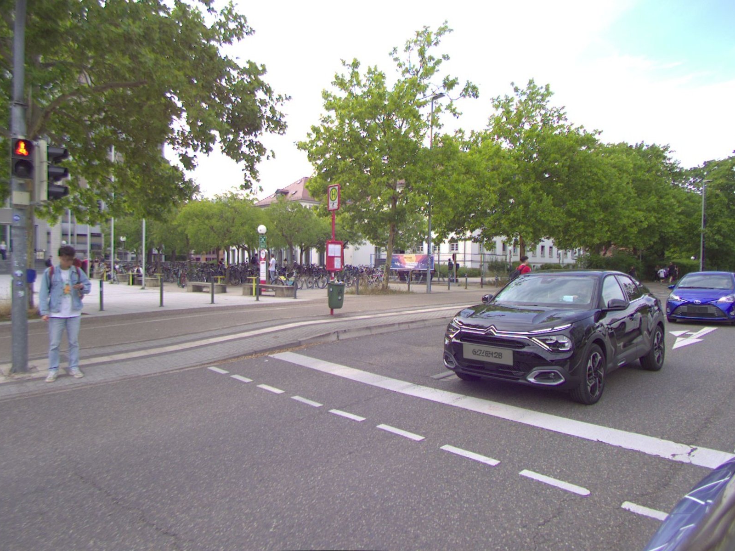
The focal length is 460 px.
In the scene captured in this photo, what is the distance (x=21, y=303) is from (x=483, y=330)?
21.0ft

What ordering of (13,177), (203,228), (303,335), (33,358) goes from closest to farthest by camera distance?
(13,177) < (33,358) < (303,335) < (203,228)

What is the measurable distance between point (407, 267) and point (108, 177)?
2050 cm

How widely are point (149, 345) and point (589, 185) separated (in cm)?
2873

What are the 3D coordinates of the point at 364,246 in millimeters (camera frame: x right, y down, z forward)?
(-456, -3152, 52379)

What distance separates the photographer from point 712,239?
39466mm

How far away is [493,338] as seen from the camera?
575cm

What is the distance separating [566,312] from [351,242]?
36.9 metres

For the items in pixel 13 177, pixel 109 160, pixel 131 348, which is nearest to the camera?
pixel 13 177

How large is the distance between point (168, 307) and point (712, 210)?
44.5m

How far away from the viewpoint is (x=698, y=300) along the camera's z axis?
13.6 metres

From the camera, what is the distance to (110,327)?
370 inches

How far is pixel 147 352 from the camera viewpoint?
7.63 metres

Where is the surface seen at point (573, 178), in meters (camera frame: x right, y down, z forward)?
(12.11, -5.55, 27.94)

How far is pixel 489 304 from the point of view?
647 centimetres

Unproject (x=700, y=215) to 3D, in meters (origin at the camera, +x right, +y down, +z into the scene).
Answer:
(32.29, -5.62, 46.83)

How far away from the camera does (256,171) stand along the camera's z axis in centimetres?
1208

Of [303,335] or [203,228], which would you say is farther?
[203,228]

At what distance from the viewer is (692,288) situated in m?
14.1

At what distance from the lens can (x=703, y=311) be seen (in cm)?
1355

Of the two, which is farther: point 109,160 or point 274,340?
point 109,160

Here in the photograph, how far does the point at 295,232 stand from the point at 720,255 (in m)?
37.3

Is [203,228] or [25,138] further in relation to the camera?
[203,228]
